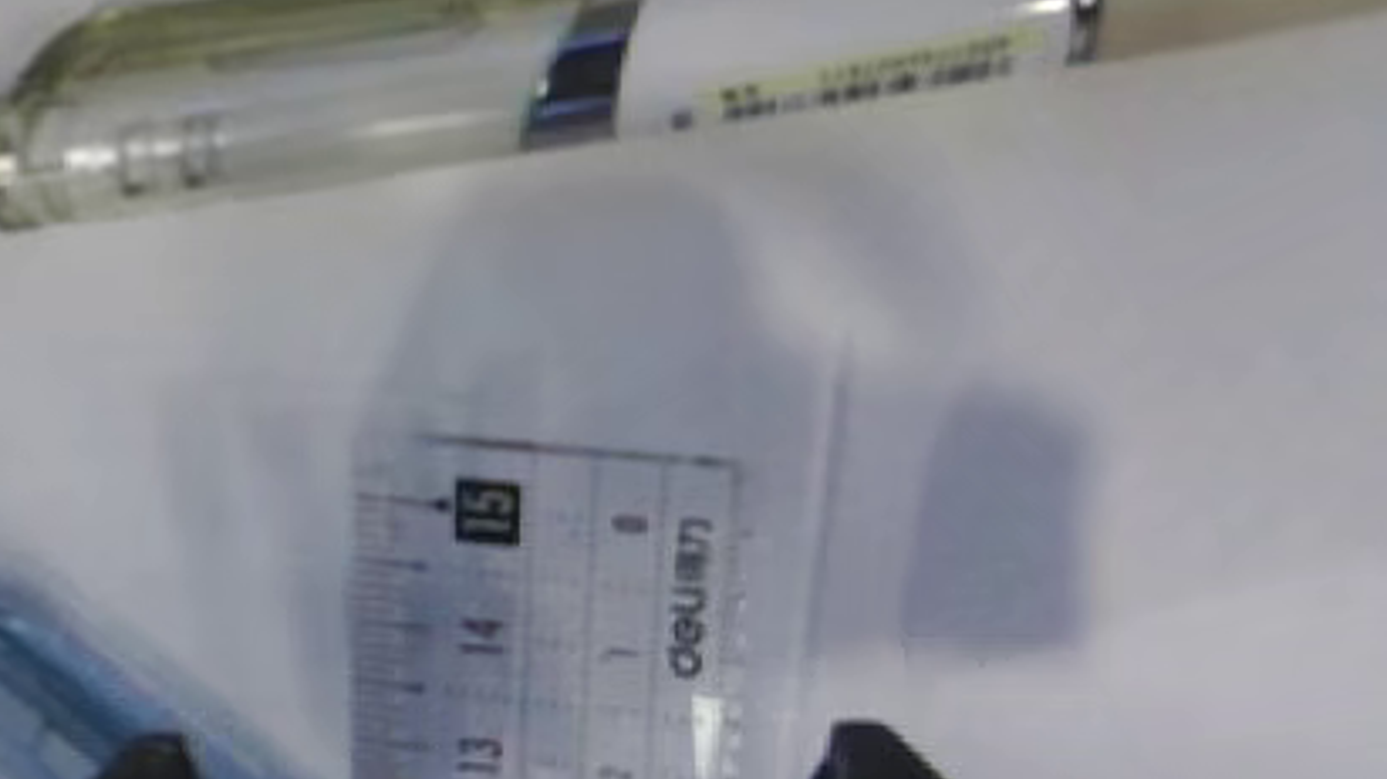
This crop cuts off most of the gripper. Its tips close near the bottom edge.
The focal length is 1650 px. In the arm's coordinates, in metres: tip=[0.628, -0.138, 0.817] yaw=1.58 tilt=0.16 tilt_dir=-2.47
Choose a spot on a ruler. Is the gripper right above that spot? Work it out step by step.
Ruler: at (545, 591)
Going straight down, the gripper lands at: (500, 711)
Gap right in the picture ≈ 0.003 m
Gap up in the picture ≈ 0.010 m
Picture right, in the arm's axes = (cos(yaw), sin(yaw)) = (cos(1.58), sin(1.58)) = (-0.009, 1.000)
Picture up, in the arm's axes = (-sin(yaw), cos(yaw)) = (-1.000, -0.009)
Move = gap right × picture right + gap up × picture up = 0.003 × (-0.009, 1.000) + 0.010 × (-1.000, -0.009) = (-0.010, 0.003) m
New position = tip + move = (0.628, -0.138) + (-0.010, 0.003) = (0.618, -0.135) m
Length of the move = √((-0.010)² + 0.003²) = 0.010 m
Lined up (within 0.02 m)? 0.010 < 0.02, so yes
